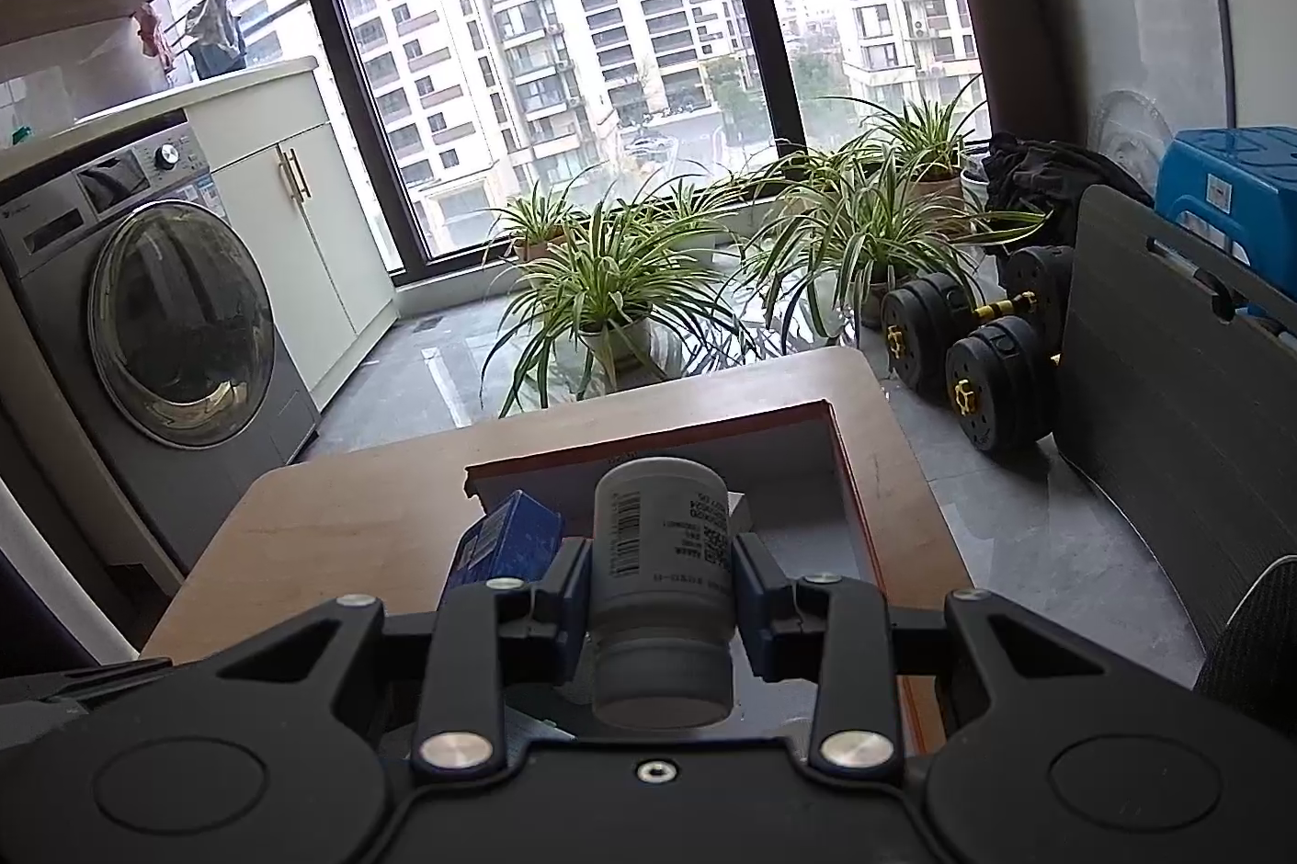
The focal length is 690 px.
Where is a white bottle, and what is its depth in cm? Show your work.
Location: (660, 620)
Opposite edges: (591, 592), (732, 592)
Span in the image = 732 - 591 = 141 px
True span ≈ 2.5 cm
Depth = focal length * true span / span in the image = 690 * 2.5 / 141 = 12.2 cm
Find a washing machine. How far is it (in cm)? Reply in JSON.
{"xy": [144, 301], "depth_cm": 100.0}
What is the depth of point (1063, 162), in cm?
112.8
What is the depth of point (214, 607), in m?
0.437
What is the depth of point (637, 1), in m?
1.671
